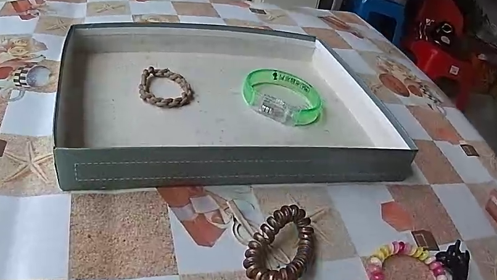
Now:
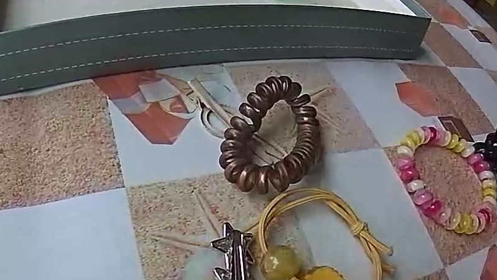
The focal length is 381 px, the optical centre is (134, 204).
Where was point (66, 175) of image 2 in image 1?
[137, 261]
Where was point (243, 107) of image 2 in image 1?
[263, 227]
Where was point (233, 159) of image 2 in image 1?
[252, 263]
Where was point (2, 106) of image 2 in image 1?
[88, 199]
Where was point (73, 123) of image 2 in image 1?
[142, 223]
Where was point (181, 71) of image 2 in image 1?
[220, 189]
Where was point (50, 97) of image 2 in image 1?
[124, 198]
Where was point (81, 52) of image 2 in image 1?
[152, 170]
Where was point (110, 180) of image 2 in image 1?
[168, 268]
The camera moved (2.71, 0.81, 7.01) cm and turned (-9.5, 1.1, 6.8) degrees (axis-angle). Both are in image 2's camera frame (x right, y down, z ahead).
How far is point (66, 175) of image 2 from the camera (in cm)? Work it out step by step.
Match in image 1: (137, 261)
Lens distortion: small
Corrected for the turn = (137, 261) rotated by (9.5, -1.1, -6.8) degrees = (133, 197)
Shift in x = 133 - 66 = 67 px
Pixels from centre = 133 - 134 = -1 px
Depth = (focal length · move right - pixels from centre · move ahead) / shift = (381 · 2.71 - (-1) · 7.01) / 67 = (1032.51 - (-7.01)) / 67 = 1039.52 / 67 = 15.5 cm
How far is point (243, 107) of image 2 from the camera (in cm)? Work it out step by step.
Match in image 1: (263, 227)
Lens distortion: too large to triangulate
Depth ≈ 14.8 cm
